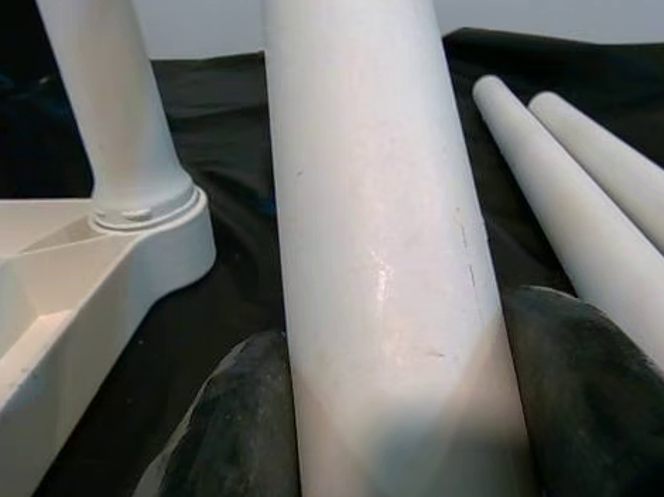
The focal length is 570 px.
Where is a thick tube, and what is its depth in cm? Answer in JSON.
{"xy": [143, 187], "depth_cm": 25.1}
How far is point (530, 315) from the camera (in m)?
0.083
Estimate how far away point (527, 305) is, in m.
0.087
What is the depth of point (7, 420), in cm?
15.6
